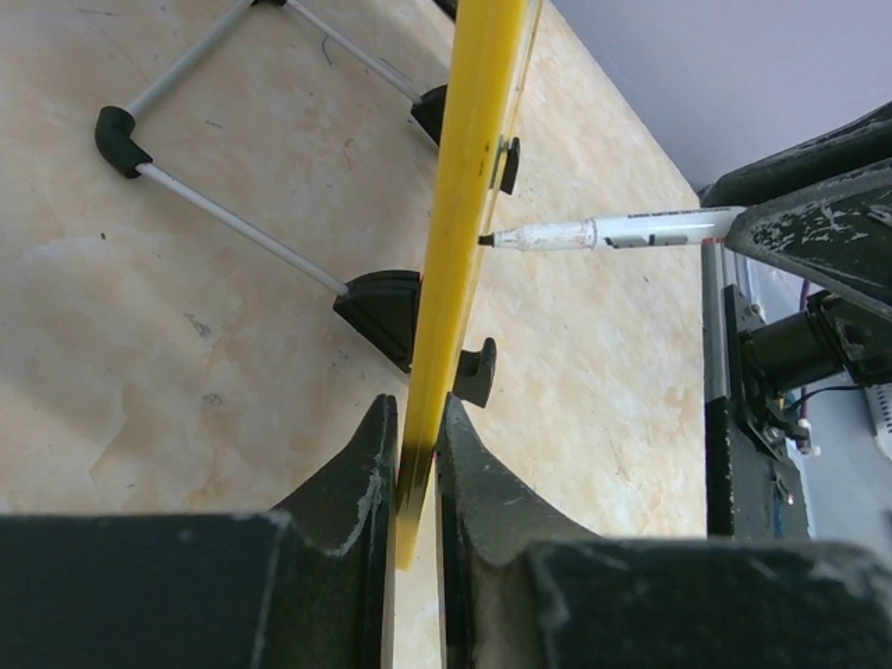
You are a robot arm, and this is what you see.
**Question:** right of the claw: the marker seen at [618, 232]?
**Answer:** Yes.

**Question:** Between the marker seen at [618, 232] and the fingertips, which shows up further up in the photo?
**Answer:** The marker seen at [618, 232].

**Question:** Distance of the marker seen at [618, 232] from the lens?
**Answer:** About 175 millimetres.

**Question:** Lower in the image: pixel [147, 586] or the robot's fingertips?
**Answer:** Pixel [147, 586].

